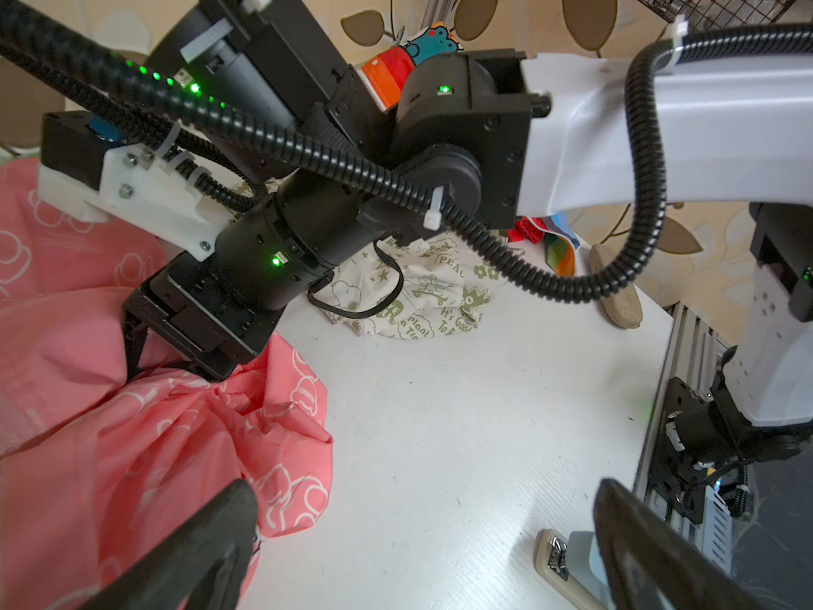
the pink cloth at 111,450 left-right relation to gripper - left
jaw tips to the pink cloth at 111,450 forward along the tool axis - 0.094 m
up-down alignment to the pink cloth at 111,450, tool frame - 0.086 m down
